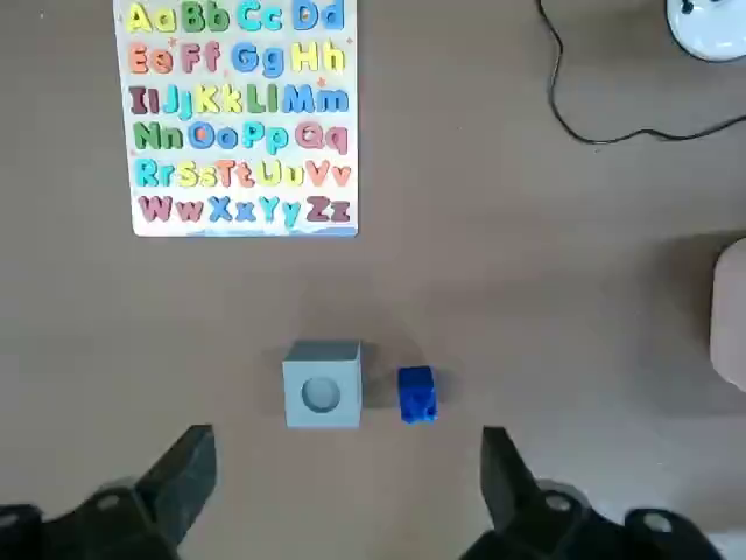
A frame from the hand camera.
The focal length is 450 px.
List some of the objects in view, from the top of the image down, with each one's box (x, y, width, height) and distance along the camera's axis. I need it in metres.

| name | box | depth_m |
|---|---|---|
| colorful alphabet board | [114, 0, 244, 237] | 0.570 |
| black cable | [535, 0, 211, 145] | 0.554 |
| light blue cube | [283, 341, 80, 87] | 0.567 |
| small blue block | [397, 366, 41, 58] | 0.577 |

